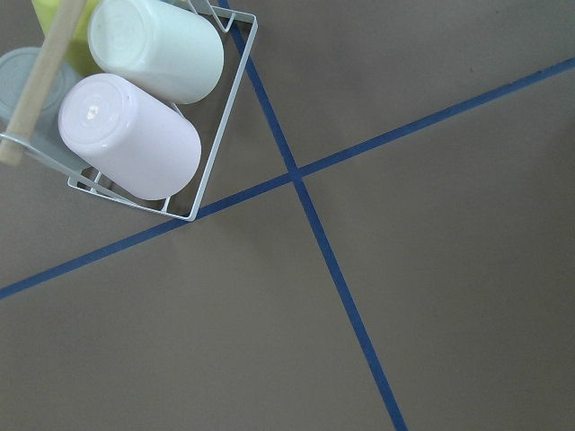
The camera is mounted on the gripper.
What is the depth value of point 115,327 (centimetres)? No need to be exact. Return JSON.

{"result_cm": 40}

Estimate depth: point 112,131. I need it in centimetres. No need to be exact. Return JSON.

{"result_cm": 26}

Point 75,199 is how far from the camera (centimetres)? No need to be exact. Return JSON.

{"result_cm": 43}

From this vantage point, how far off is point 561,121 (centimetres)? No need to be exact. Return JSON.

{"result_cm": 40}

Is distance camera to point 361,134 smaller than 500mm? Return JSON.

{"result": true}

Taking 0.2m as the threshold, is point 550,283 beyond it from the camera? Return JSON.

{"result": true}

